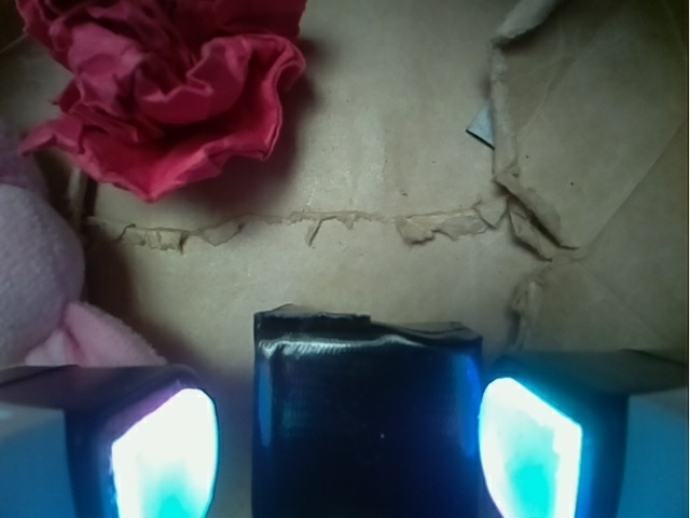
I'd like to know the distance between the surface at x=316, y=213 and the surface at x=392, y=188. Use millimeters. Roughly is fine. Number only.
=> 19
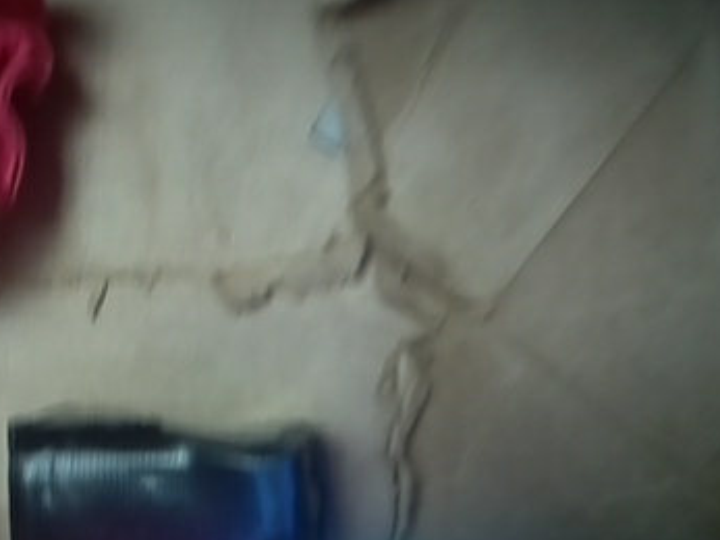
I'd like to know the distance between the surface at x=407, y=302 and the surface at x=608, y=65. Use millimeters. Roughly is fine. Number only.
=> 45
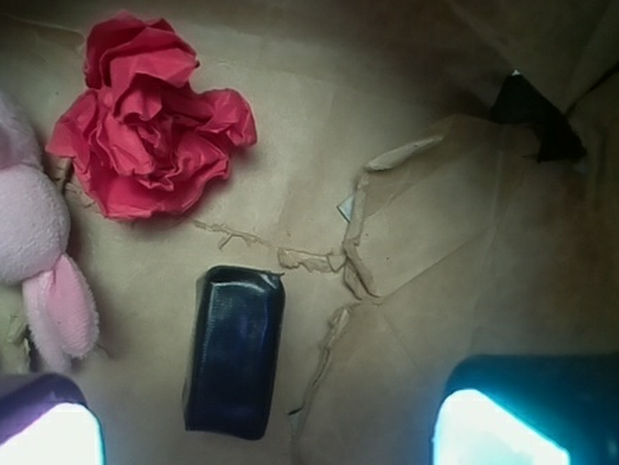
I'd like to know the distance between the surface at x=105, y=50 and the surface at x=490, y=170. Use millimeters. Roughly is fine. Number only.
=> 141
